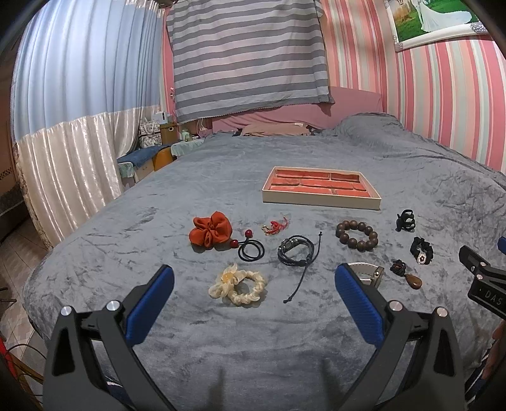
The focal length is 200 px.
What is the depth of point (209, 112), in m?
1.950
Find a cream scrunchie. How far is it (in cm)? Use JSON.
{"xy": [238, 285], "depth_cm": 28.4}
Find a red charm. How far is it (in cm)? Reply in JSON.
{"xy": [276, 226], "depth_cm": 40.6}
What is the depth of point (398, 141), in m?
0.854
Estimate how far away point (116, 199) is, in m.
0.626
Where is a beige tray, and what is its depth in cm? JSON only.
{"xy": [319, 201], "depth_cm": 48.5}
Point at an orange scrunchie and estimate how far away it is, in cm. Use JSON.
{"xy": [210, 233], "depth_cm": 36.5}
